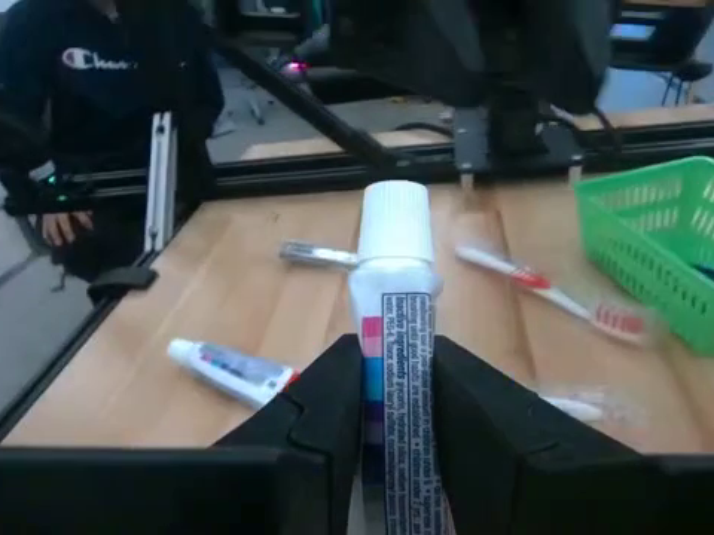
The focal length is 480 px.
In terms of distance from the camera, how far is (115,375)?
340 mm

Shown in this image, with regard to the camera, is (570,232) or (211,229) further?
(211,229)

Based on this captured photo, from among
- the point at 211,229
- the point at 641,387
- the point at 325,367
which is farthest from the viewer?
the point at 211,229

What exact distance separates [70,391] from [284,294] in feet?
0.542

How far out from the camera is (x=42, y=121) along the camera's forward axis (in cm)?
58.5

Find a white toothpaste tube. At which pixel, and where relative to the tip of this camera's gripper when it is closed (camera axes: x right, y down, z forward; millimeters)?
(396, 297), offset (-3, -13, -12)

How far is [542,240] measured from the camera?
405 mm

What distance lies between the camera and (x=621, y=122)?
1.945 feet

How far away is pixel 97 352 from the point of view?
36.4 cm

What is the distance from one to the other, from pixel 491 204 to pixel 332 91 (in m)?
0.424

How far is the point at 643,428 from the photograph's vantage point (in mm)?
247

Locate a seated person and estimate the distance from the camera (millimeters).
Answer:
[107,103], 623 millimeters

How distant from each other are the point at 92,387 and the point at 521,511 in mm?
343

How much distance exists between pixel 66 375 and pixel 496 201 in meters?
0.395

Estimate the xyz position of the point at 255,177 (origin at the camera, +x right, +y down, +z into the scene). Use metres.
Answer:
(-0.119, -0.105, 0.567)

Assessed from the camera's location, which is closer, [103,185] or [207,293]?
[207,293]

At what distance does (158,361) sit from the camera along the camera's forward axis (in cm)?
34.6

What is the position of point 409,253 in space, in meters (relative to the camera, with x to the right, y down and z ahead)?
(0.011, -0.003, 0.102)

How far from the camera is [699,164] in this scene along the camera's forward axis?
0.364 meters
